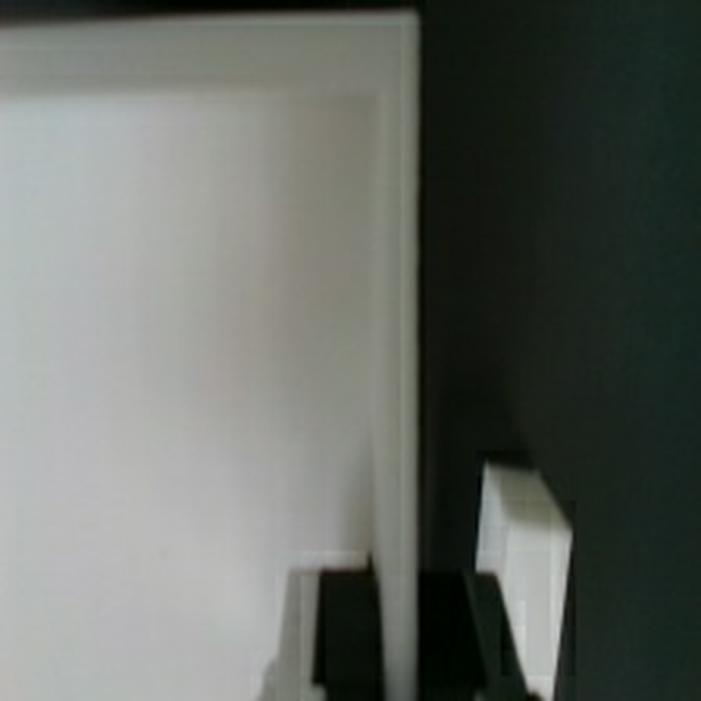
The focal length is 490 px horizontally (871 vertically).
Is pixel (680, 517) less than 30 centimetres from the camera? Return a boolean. True
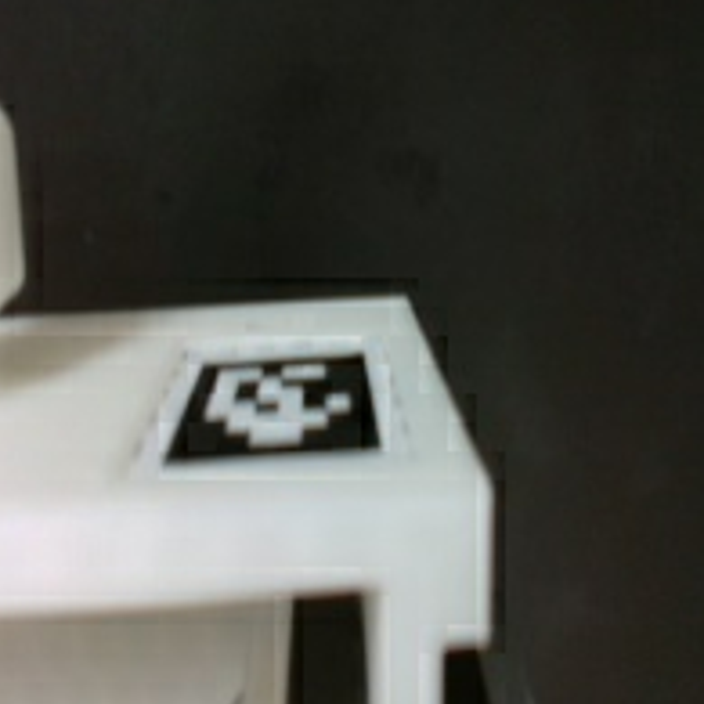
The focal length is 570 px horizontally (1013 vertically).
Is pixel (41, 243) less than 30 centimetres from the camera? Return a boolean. True
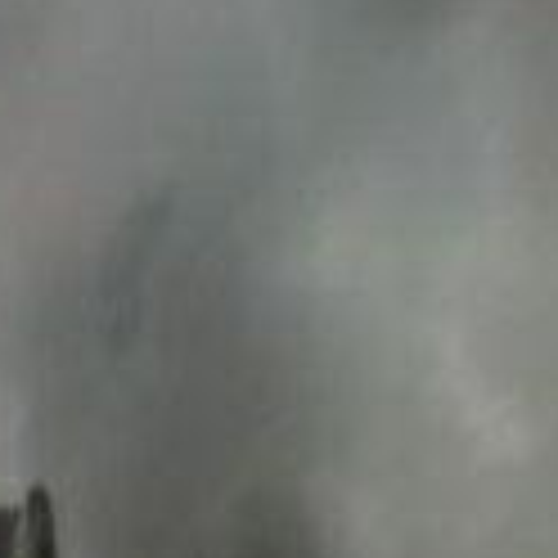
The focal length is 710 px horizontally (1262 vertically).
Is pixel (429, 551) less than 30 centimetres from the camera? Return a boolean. True
